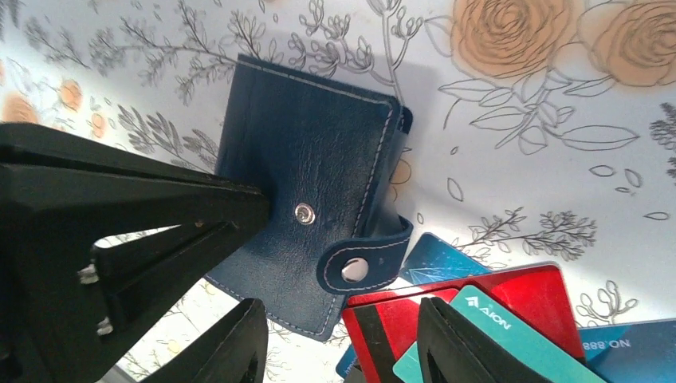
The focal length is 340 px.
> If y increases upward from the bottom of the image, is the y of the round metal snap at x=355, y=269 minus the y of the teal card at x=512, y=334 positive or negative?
Positive.
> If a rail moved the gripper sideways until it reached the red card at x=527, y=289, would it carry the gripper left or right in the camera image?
Right.
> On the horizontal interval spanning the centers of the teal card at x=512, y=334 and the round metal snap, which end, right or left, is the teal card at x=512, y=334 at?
Right.
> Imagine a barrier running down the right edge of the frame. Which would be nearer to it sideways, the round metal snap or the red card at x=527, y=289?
The red card.
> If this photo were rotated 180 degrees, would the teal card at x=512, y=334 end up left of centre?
Yes.
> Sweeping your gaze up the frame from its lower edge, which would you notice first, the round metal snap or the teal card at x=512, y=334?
The teal card.
